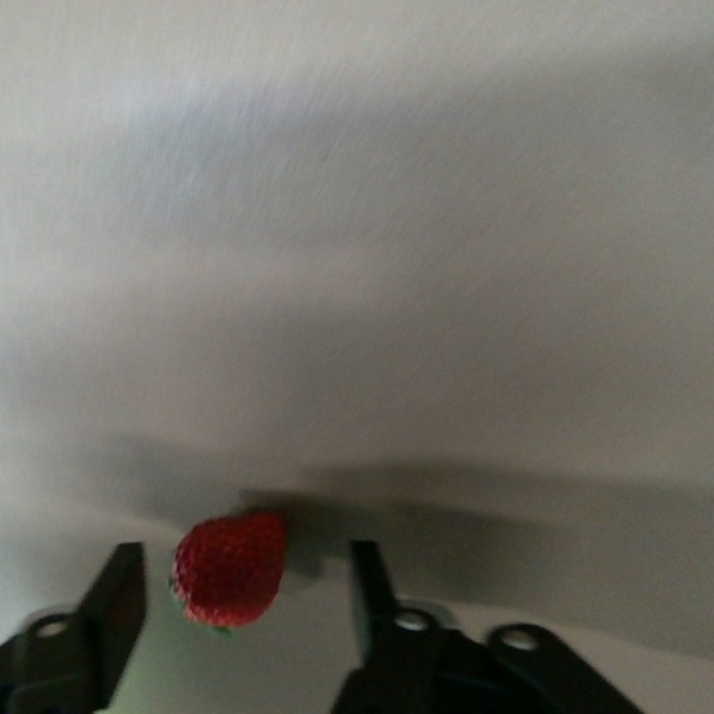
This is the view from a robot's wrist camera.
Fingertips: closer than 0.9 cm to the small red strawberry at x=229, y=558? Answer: no
